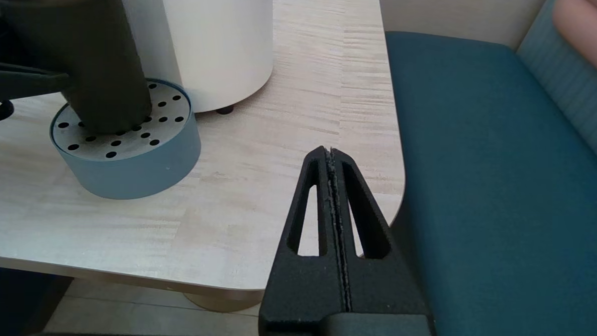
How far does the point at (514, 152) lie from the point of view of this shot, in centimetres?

75.7 cm or so.

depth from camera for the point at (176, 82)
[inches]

Maybe 12.7 in.

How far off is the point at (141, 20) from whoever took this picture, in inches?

The point at (141, 20) sits about 11.1 in away.

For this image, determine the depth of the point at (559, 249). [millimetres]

Roughly 575 mm.

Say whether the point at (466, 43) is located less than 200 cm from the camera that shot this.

yes

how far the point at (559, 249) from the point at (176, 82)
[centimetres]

68.9 cm or so.

